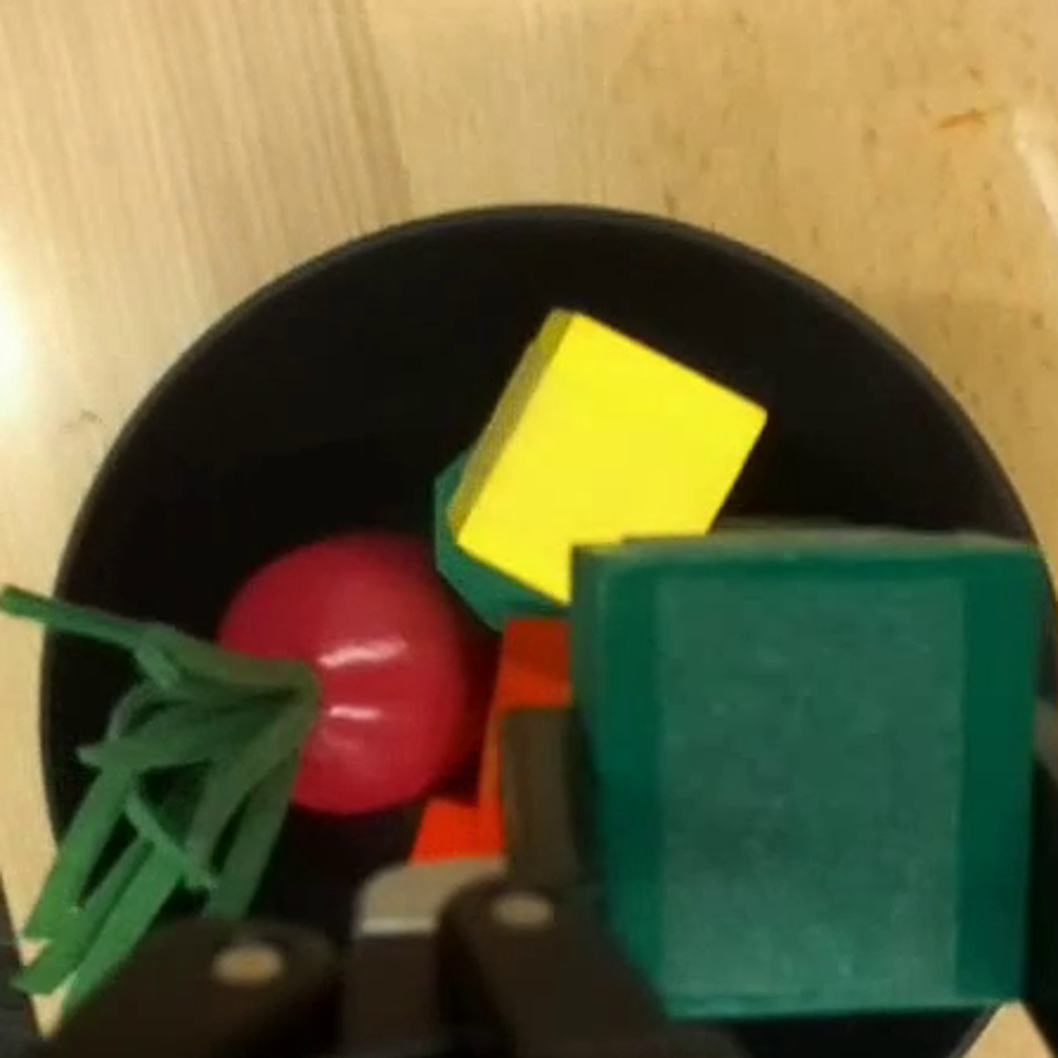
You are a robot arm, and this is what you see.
To tow the green block near (805, 666) toward the nearer side edge of the picture, do you pull it left? Format: JSON

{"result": "no"}

Making a collage where they overlap and the real depth order is kept, which of the green block near (805, 666) or the yellow block near (616, 441) goes behind? Format: JSON

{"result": "the yellow block"}

If this photo were flipped upside down, would the green block near (805, 666) appear above the yellow block near (616, 441)? Format: JSON

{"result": "yes"}

